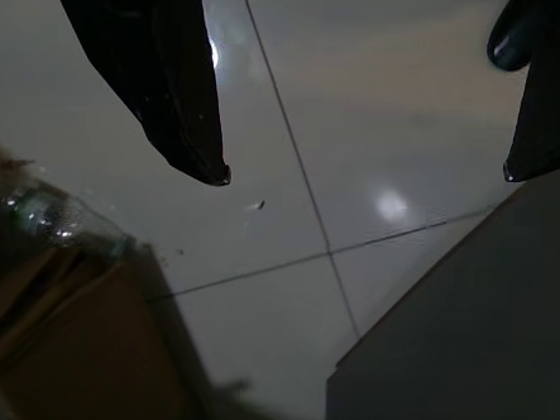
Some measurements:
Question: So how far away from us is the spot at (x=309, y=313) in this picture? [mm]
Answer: 835 mm

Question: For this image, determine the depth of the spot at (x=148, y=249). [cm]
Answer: 81 cm

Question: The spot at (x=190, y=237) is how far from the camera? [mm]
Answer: 796 mm

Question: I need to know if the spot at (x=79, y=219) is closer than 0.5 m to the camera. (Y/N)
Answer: N

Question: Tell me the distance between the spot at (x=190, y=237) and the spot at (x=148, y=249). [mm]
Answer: 70 mm

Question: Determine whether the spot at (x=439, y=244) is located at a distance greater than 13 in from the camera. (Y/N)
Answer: Y

